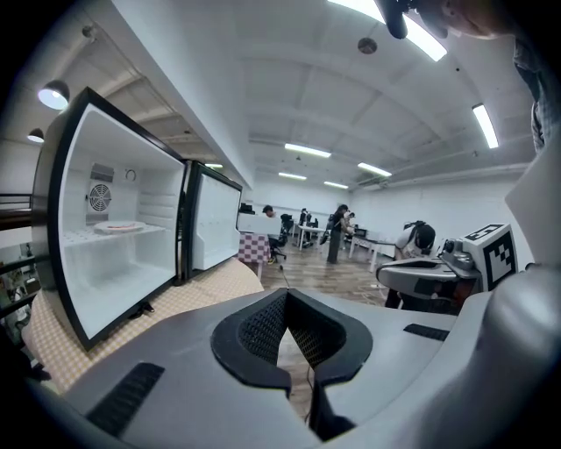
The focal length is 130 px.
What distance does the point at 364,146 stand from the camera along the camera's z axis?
3.237 metres

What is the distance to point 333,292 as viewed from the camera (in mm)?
1878

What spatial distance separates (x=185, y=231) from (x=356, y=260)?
420.1 centimetres

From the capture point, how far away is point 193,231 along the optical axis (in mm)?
442

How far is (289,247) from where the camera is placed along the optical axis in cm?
394.4

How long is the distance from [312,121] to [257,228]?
9.454 ft

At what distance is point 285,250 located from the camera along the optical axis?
363.0cm

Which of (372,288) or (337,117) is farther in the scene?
(337,117)

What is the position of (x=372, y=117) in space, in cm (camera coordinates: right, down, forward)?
(197.8, -232.7, 211.9)

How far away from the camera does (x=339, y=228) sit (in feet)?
10.223

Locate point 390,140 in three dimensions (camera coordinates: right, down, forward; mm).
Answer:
(2875, -2195, 2632)

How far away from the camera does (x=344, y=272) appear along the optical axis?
268.7 cm

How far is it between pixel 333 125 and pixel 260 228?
119.65 inches

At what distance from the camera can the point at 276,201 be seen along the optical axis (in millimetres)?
5200

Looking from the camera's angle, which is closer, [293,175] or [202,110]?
[202,110]

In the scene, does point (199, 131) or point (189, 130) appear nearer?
point (199, 131)

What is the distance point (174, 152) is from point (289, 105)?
307.0 cm
